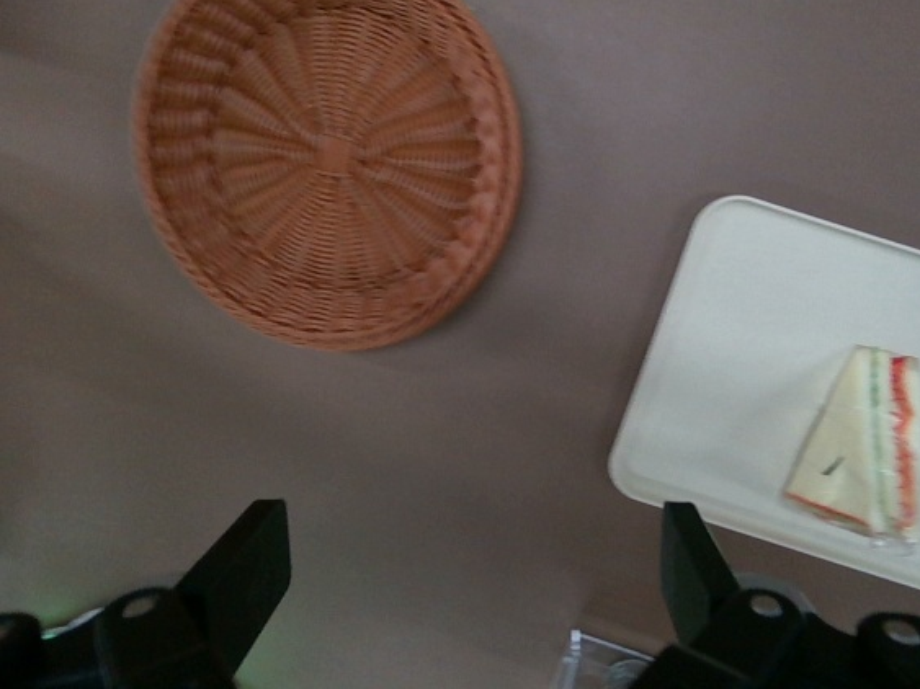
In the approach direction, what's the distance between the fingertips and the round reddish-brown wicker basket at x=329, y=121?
0.359 m more.

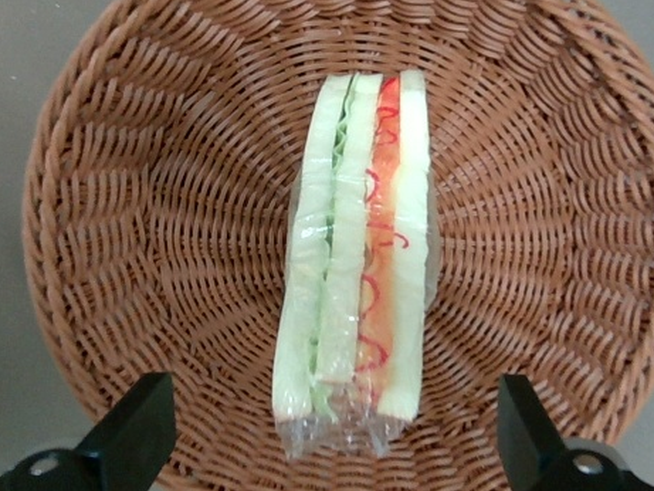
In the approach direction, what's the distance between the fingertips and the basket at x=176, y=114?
0.124 m more.

